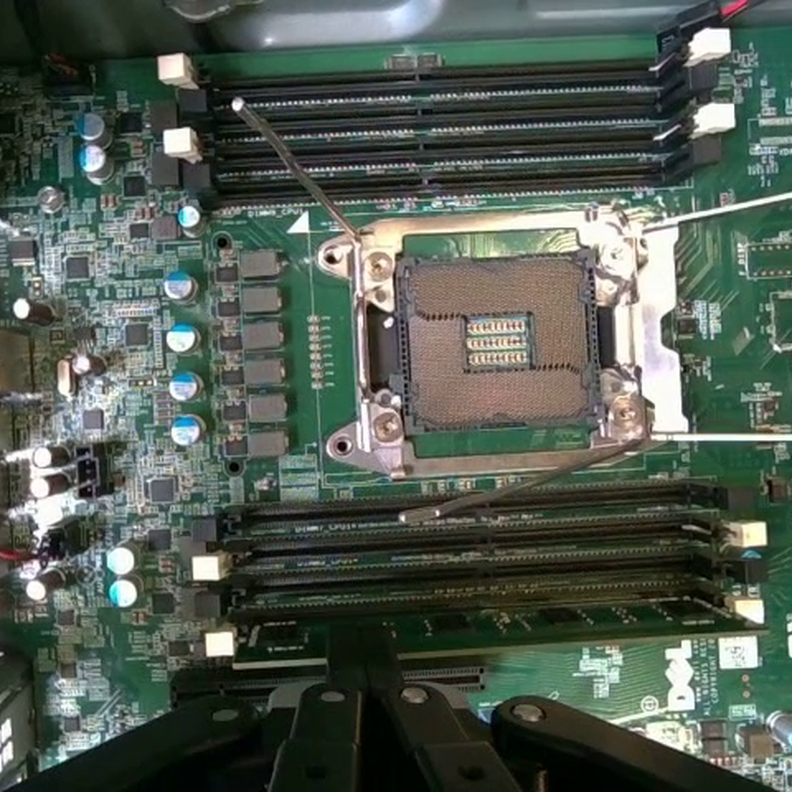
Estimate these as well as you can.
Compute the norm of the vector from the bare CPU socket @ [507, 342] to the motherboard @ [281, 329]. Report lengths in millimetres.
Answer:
67mm
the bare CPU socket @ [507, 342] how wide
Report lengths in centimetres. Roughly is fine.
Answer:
6cm
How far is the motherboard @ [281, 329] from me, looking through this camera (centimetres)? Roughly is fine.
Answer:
19cm
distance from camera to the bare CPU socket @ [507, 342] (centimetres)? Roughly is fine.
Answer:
19cm
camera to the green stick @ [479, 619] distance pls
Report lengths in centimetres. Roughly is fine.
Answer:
18cm
